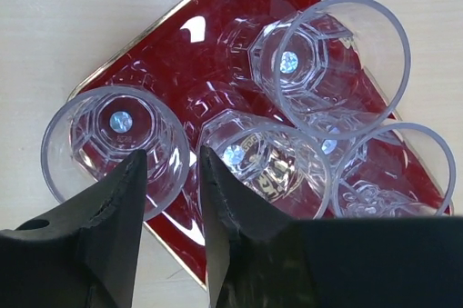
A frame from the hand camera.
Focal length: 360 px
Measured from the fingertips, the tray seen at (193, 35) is 9.3 centimetres away.
